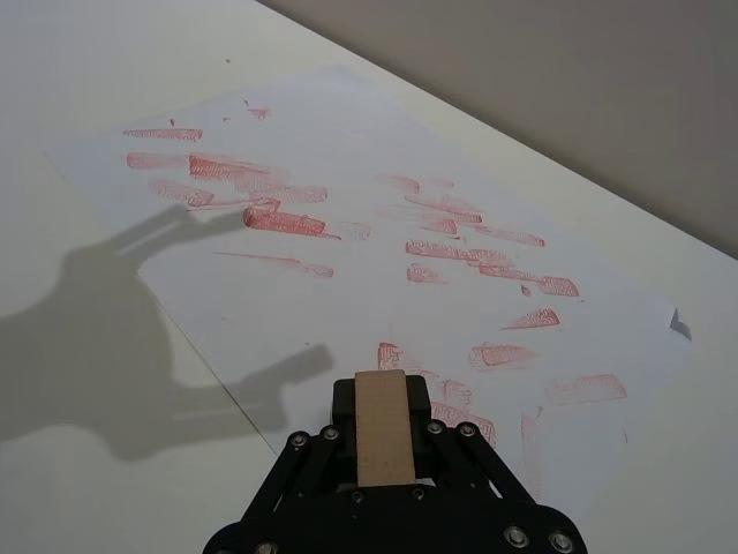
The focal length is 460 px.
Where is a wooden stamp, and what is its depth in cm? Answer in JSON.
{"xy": [383, 429], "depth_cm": 14.3}
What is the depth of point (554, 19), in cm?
27.5
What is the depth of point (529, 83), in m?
0.31
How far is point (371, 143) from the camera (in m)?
0.26
